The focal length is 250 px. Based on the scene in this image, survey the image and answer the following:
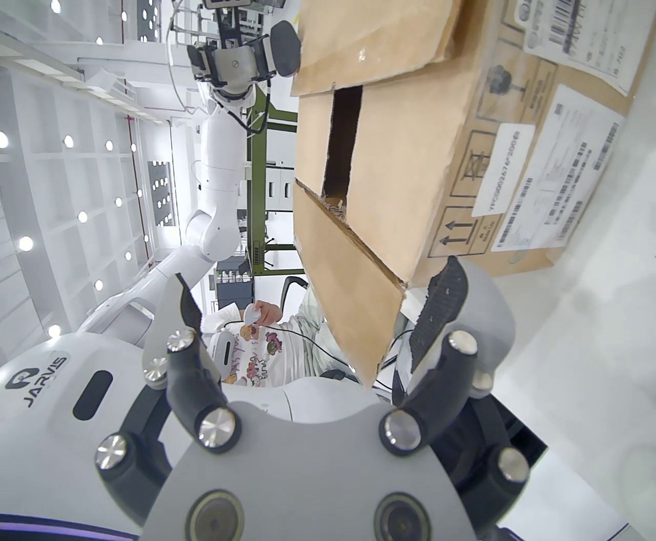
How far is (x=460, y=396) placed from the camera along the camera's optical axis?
6.0 centimetres

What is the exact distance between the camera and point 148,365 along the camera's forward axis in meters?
0.077

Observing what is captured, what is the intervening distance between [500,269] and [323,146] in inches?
8.14

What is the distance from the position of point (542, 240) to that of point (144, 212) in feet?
27.388

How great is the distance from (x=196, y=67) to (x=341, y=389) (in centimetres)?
52.8

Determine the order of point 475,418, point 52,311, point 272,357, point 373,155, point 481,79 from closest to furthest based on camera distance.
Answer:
point 475,418
point 481,79
point 373,155
point 272,357
point 52,311

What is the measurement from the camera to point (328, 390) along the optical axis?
428mm

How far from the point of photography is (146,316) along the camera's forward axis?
50.4cm

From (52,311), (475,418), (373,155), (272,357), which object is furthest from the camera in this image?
(52,311)

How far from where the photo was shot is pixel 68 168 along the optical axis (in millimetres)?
4538

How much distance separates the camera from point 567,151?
143 mm

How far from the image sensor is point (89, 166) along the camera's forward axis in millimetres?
5061

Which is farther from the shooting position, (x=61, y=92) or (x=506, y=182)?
(x=61, y=92)

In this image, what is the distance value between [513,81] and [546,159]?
2.42 inches

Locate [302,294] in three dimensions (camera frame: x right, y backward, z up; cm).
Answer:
(-8.5, -121.3, -16.4)

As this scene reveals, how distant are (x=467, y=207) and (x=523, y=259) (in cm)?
8.6

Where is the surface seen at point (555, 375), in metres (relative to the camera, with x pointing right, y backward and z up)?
(0.216, -0.203, -0.105)

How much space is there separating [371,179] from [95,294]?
703.1cm

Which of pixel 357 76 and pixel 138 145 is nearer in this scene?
pixel 357 76

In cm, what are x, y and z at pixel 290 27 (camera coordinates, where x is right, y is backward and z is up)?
(-3.5, -28.5, 29.0)

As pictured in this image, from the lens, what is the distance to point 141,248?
670.4 cm

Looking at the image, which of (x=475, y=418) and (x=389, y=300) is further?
(x=389, y=300)

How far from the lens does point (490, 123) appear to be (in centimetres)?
11.7
